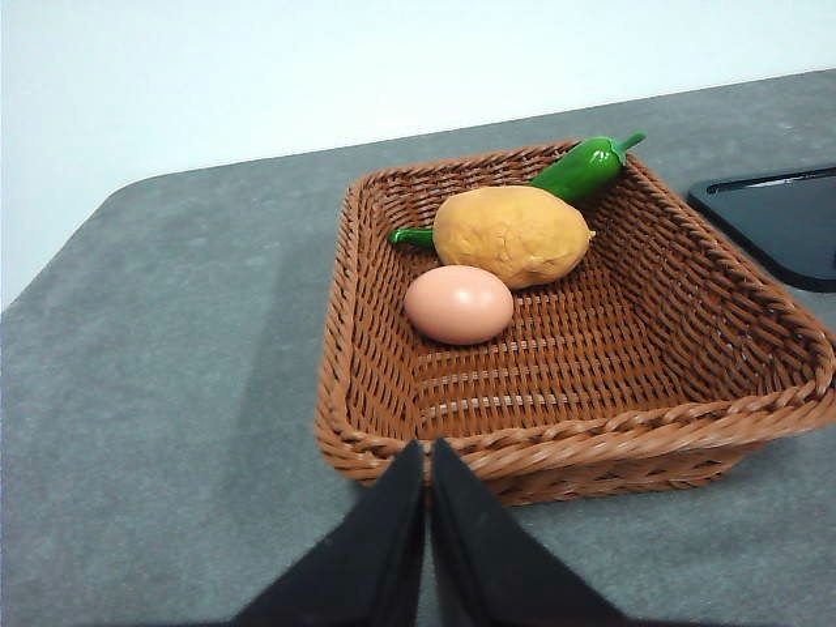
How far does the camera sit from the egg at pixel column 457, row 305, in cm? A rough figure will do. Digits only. 31
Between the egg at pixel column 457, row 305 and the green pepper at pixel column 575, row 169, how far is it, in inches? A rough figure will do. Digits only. 6
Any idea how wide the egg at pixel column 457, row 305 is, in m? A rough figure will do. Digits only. 0.06
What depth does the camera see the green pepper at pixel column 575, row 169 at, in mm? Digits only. 383
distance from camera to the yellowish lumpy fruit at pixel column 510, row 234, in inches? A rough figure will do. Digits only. 13
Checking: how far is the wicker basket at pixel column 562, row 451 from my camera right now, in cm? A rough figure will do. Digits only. 19
